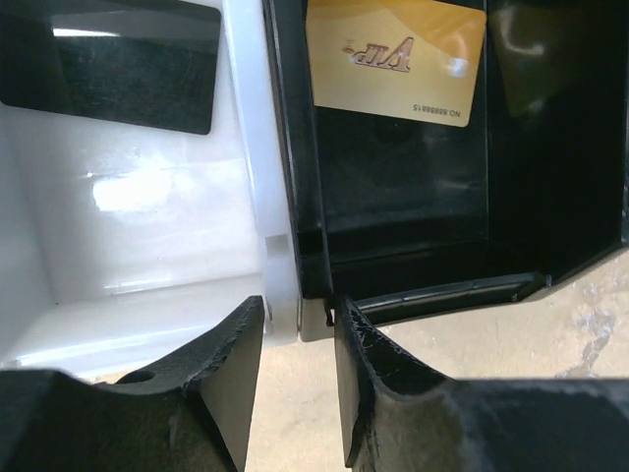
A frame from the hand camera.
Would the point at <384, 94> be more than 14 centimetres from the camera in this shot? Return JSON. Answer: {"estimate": true}
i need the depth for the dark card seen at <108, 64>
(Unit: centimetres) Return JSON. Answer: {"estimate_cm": 17.2}
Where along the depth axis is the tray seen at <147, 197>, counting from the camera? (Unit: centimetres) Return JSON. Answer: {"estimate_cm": 19.1}
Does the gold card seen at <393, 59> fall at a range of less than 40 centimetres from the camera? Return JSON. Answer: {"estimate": true}
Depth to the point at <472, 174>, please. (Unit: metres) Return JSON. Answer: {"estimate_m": 0.206}
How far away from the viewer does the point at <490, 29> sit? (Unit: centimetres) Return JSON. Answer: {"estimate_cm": 18.9}
